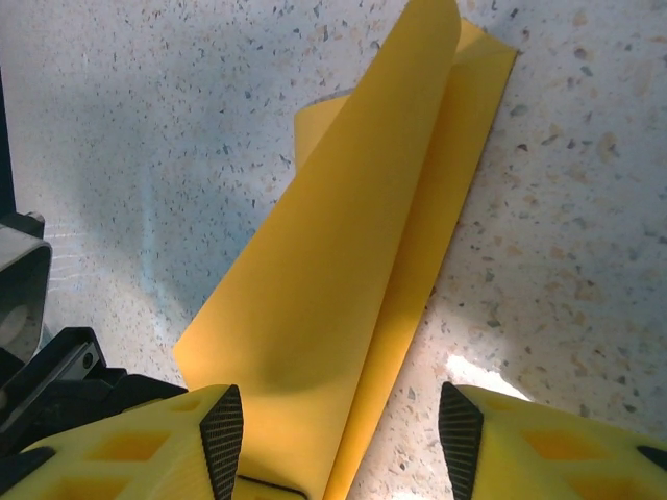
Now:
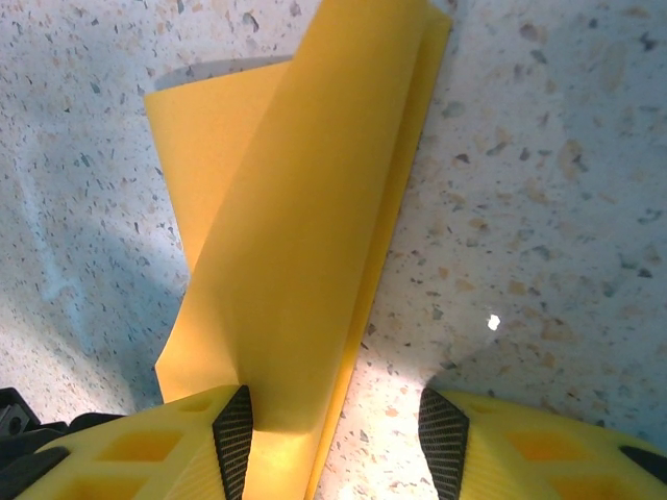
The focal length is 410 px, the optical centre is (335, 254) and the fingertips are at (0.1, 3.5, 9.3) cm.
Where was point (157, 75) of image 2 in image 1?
[298, 85]
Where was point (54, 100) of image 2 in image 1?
[214, 104]
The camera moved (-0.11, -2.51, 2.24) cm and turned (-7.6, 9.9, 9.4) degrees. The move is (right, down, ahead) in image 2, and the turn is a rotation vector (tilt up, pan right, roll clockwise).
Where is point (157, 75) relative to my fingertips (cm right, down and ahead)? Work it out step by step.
In image 1: (298, 85)
Lens distortion: small
Corrected for the turn = (298, 85) rotated by (7.6, -9.9, -9.4) degrees = (184, 25)
Shift in y = 25 − 75 = -50 px
Pixels from centre = 25 − 254 = -229 px
Depth = (focal length × move down − pixels from centre × move ahead) / shift = (410 × (-2.51) − (-229) × 2.24) / (-50) = (-1029.1 − (-512.96)) / (-50) = -516.14 / (-50) = 10.3 cm
Right of the camera = (x − centre x) × depth / focal length = (157 − 335) × 10.3 / 410 = -4.5 cm
Down from the camera = (y − centre y) × depth / focal length = (75 − 254) × 10.3 / 410 = -4.5 cm
Offset = (right, down, depth) − fingertips = (-4.5, -4.5, 10.3) − (0.1, 3.5, 9.3) = (-4.6, -8.0, 1.0) cm
Between the fingers? no
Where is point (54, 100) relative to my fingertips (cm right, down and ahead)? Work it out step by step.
In image 1: (214, 104)
Lens distortion: small
Corrected for the turn = (214, 104) rotated by (7.6, -9.9, -9.4) degrees = (90, 56)
Shift in y = 56 − 100 = -44 px
Pixels from centre = 56 − 254 = -198 px
Depth = (focal length × move down − pixels from centre × move ahead) / shift = (410 × (-2.51) − (-198) × 2.24) / (-44) = (-1029.1 − (-443.52)) / (-44) = -585.58 / (-44) = 13.3 cm
Right of the camera = (x − centre x) × depth / focal length = (54 − 335) × 13.3 / 410 = -9.1 cm
Down from the camera = (y − centre y) × depth / focal length = (100 − 254) × 13.3 / 410 = -5.0 cm
Offset = (right, down, depth) − fingertips = (-9.1, -5.0, 13.3) − (0.1, 3.5, 9.3) = (-9.2, -8.5, 4.0) cm
Between the fingers? no
